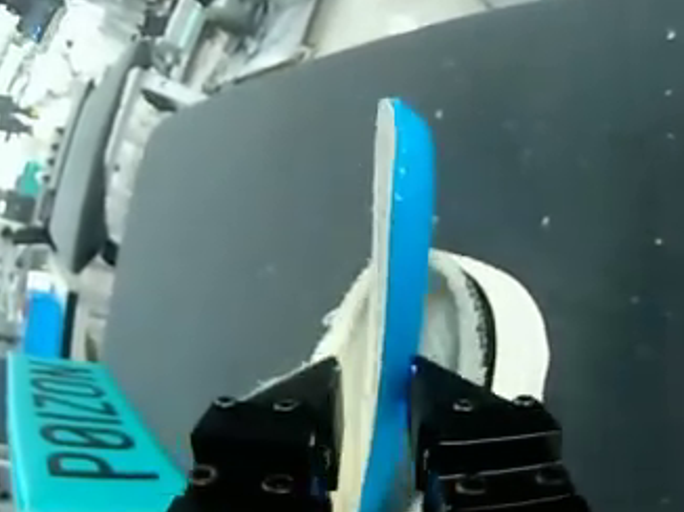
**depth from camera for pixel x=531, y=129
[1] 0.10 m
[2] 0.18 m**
[2]

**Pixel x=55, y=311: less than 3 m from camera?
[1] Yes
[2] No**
[1]

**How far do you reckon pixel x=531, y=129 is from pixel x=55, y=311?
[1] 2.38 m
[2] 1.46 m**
[2]

